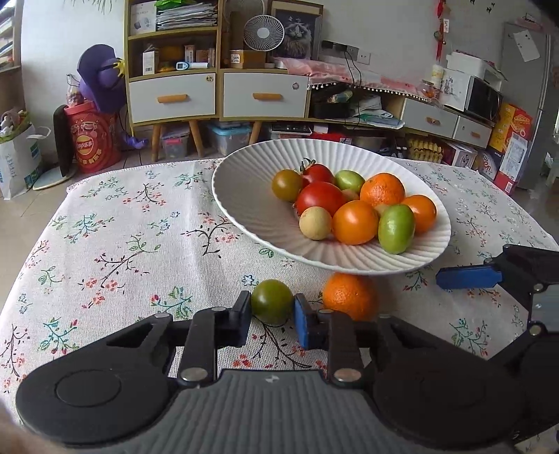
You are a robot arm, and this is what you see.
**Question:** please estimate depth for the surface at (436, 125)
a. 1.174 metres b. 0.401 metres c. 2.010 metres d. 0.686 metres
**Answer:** a

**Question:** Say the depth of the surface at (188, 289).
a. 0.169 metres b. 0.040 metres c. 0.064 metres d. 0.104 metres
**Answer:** a

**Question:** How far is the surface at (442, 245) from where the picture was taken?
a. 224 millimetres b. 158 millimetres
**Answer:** b

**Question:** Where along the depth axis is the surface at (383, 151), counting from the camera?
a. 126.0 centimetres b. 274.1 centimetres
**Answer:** a

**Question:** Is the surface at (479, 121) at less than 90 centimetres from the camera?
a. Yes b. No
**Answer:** b

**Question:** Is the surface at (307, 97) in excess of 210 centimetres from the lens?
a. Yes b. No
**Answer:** b

